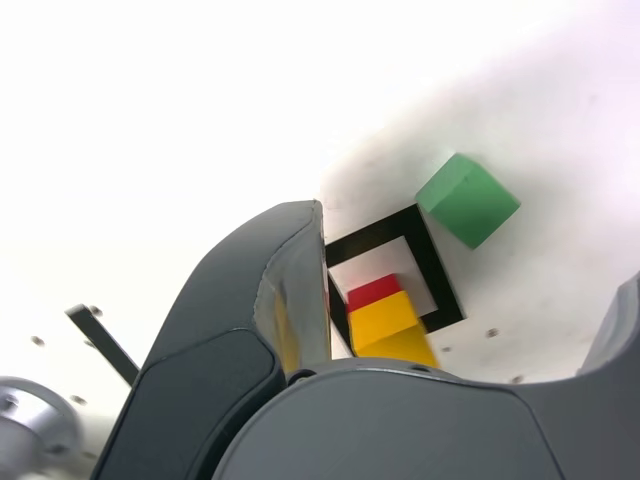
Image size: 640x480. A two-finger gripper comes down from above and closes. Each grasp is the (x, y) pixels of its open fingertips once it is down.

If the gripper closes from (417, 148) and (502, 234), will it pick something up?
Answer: Yes

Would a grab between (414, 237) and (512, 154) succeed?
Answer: Yes

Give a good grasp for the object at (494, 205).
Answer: [[417, 239], [506, 148]]

